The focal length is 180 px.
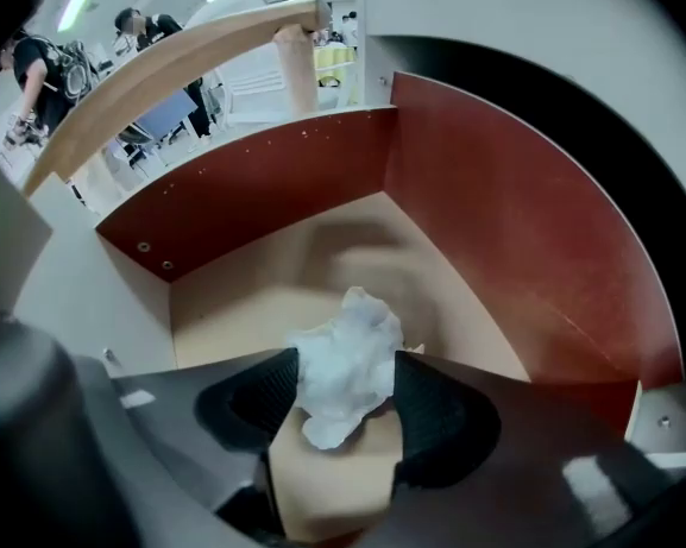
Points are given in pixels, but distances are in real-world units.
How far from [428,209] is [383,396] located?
14.5cm

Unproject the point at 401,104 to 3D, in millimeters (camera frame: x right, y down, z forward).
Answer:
(46, -134, 104)

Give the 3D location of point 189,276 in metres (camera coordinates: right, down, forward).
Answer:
(-0.147, 0.004, 0.142)

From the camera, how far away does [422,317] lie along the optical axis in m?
0.126

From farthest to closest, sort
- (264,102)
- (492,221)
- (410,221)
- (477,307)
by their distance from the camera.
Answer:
(264,102) → (410,221) → (477,307) → (492,221)

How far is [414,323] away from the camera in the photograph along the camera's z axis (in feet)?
0.408

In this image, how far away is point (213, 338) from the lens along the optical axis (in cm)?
12.1

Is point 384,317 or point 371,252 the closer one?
point 384,317

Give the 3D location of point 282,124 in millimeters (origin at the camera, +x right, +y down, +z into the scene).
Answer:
(-41, -99, 93)

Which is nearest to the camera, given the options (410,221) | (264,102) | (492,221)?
(492,221)

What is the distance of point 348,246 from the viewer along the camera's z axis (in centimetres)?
15.2

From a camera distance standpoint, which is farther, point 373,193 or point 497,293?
point 373,193

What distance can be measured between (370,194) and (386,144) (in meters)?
0.054

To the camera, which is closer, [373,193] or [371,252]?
[371,252]

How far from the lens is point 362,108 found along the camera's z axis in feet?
0.343

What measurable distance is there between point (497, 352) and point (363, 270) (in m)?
0.130

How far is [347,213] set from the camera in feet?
0.550

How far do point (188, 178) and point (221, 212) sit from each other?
3.6 centimetres

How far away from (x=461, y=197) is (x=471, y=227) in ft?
0.074

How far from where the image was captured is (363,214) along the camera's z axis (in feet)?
0.547

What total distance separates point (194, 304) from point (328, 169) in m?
0.166

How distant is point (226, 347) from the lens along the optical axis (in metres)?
0.121

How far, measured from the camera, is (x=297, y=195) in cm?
14.4
